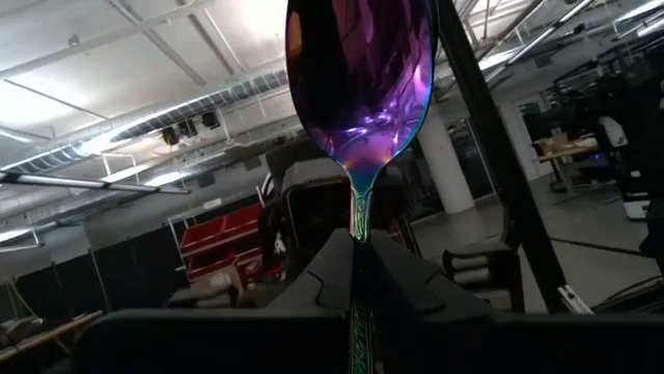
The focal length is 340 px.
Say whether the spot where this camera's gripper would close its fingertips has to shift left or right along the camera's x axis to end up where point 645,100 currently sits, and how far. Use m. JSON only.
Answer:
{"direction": "right", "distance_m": 0.518}

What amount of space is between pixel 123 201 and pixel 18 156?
4.458 feet

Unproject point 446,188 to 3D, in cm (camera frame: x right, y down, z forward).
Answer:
(179.9, -2.3, 536.5)

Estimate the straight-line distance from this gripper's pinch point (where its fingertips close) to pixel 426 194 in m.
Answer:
5.733

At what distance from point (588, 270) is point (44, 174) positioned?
5.705 m

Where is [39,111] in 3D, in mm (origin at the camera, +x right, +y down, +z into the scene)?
(-3128, -832, 3532)

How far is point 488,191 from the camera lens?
5316mm

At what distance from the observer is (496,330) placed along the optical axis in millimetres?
38

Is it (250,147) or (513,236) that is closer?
(513,236)

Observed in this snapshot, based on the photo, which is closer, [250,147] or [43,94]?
[43,94]

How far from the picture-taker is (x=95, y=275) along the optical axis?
4.163 m

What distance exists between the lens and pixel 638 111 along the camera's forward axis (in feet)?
1.879

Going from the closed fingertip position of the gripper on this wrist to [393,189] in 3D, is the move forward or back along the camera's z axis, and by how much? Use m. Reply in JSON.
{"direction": "forward", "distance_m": 0.075}

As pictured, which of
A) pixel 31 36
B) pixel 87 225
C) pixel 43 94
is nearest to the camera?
pixel 31 36

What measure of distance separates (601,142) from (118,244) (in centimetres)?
571.4

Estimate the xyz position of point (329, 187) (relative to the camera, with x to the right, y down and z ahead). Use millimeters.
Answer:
(-3, -1, 180)

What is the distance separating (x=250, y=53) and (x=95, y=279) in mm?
3367

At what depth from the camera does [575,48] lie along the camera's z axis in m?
4.869

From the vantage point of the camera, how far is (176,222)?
4.435 meters

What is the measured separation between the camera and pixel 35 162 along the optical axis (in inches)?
147.99

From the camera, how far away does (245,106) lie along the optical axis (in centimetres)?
480.3

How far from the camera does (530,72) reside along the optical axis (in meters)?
5.036

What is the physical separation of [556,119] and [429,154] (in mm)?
1851

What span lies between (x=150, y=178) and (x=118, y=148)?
57.1 cm

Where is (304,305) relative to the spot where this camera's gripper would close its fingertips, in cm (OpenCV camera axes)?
(-1.5, 0.2, -5.0)

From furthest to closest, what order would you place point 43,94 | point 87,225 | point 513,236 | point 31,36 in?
point 87,225 → point 43,94 → point 31,36 → point 513,236

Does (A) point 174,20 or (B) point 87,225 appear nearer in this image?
(A) point 174,20
